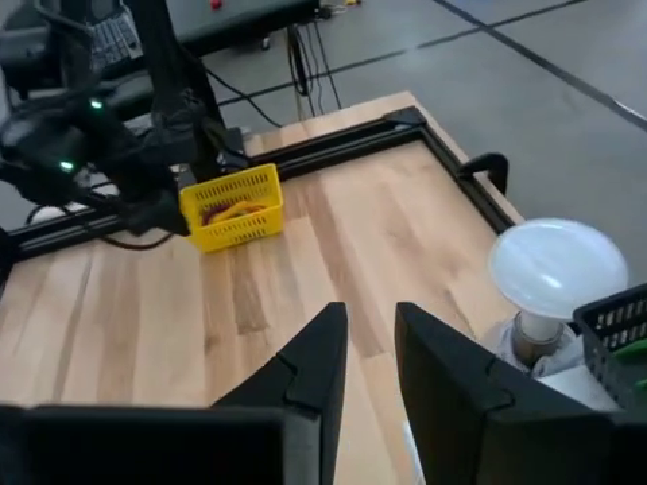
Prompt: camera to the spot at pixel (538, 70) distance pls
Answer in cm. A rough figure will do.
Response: 253 centimetres.

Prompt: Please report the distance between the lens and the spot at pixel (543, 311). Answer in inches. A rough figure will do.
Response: Roughly 12 inches.

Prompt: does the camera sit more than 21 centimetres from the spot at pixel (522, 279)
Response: Yes

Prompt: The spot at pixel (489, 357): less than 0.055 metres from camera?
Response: No

